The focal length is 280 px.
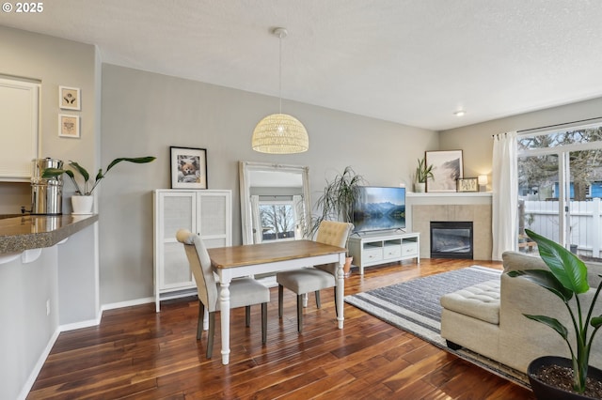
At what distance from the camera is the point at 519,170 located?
5.30 m

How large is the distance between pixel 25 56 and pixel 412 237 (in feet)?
18.2

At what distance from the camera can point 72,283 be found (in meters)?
2.66

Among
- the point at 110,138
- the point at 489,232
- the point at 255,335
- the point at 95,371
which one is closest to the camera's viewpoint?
the point at 95,371

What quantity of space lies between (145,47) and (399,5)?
7.82 ft

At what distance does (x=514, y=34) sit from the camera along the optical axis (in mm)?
2578

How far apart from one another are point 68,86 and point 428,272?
16.8 ft

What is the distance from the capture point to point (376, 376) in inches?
77.5

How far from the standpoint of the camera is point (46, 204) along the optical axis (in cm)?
238

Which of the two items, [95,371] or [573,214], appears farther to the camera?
[573,214]

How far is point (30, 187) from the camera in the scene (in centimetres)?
261

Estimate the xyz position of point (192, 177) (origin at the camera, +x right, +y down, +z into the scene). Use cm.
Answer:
(-137, -28, 357)

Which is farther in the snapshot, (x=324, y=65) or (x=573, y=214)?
(x=573, y=214)

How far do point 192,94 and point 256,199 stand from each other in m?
1.58

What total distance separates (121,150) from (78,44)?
1.06 metres

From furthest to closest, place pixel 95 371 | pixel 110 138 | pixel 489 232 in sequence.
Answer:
pixel 489 232 → pixel 110 138 → pixel 95 371

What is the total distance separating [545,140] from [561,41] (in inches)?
116

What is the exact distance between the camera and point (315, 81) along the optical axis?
3.66 m

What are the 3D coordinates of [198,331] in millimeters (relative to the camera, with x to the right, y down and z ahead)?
(-881, 1141, 2451)

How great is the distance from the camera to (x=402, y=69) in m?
3.33

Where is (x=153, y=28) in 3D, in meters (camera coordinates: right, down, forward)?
(-1.29, -1.51, 2.49)

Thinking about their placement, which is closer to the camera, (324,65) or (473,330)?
(473,330)

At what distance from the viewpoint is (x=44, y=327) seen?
219cm
